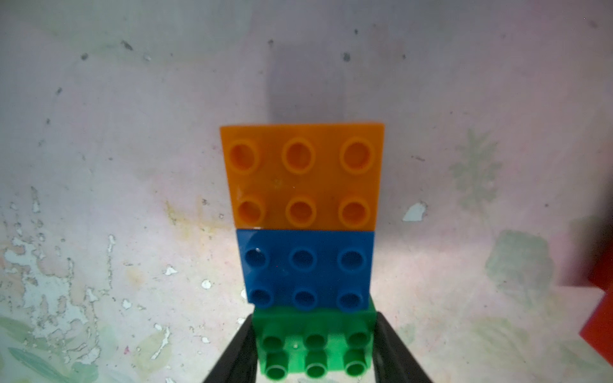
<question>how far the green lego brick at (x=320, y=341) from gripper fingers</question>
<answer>Around 0.016m to the green lego brick at (x=320, y=341).</answer>
